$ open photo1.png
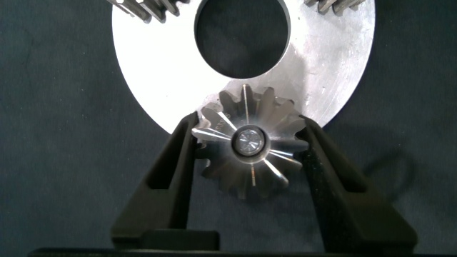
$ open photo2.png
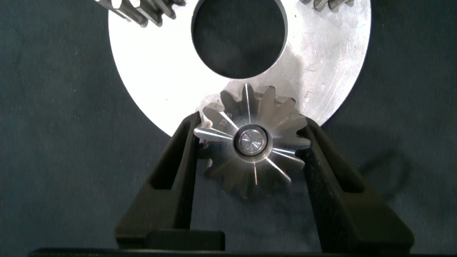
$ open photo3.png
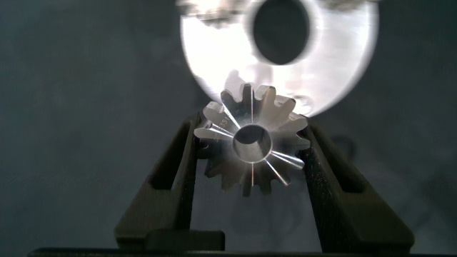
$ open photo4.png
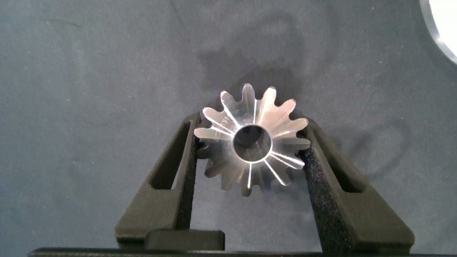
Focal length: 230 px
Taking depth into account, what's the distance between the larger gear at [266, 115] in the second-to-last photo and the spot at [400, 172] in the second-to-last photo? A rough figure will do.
7 inches
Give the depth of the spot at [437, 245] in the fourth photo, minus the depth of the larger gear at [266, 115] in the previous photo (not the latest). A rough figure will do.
3 inches
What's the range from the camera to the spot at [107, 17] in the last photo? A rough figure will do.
6 inches
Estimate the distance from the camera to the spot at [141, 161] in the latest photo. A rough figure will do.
7 inches
